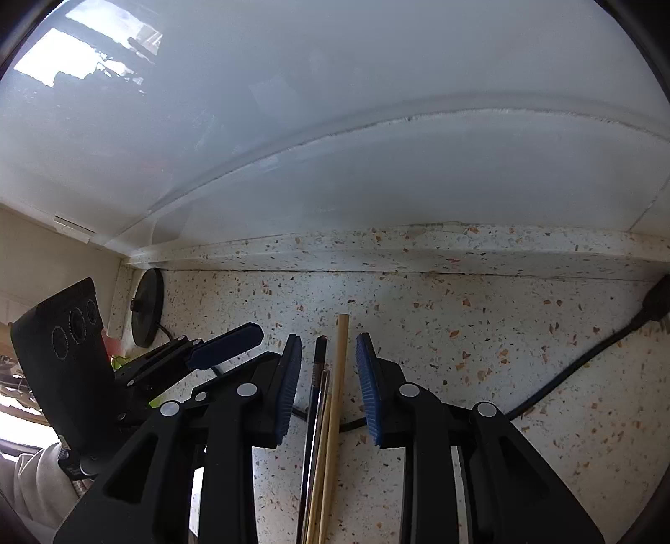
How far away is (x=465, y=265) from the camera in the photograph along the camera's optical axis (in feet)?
0.480

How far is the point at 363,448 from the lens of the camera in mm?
164

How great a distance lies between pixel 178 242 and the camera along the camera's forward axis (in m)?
0.259

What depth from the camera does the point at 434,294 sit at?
0.561ft

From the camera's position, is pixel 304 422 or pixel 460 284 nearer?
pixel 460 284

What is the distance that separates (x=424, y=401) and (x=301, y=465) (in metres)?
0.176

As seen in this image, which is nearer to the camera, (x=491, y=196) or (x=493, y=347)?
(x=491, y=196)

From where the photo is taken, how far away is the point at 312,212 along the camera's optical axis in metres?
0.151

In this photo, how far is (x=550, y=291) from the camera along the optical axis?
127 millimetres

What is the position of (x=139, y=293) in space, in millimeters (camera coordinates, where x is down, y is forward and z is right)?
(27, 408, -378)

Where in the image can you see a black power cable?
(586, 360)

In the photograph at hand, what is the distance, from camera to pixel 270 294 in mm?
247

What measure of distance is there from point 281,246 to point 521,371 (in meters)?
0.194

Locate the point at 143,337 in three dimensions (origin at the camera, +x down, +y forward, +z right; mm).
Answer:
(103, 369, -339)

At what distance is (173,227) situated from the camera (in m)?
0.213

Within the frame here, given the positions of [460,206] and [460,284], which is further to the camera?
[460,284]

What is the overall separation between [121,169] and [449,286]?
232 millimetres

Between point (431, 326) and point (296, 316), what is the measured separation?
115mm
